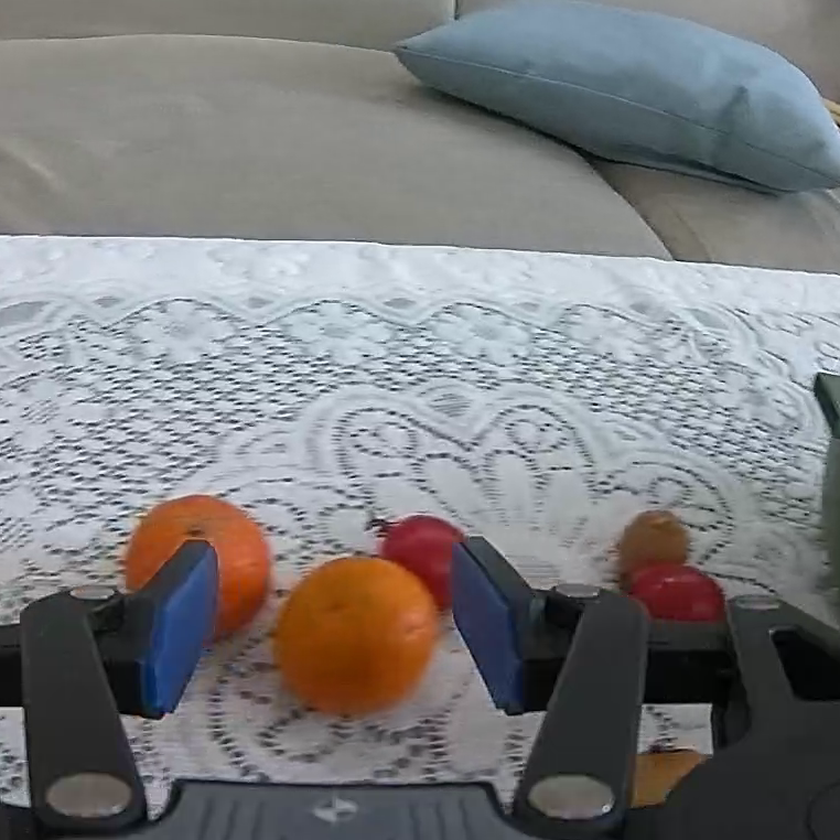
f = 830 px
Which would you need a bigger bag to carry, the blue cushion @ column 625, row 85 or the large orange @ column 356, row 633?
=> The blue cushion
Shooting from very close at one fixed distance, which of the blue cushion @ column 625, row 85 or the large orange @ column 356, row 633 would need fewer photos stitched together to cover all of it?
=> The large orange
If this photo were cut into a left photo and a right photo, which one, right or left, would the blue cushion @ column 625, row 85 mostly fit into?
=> Right
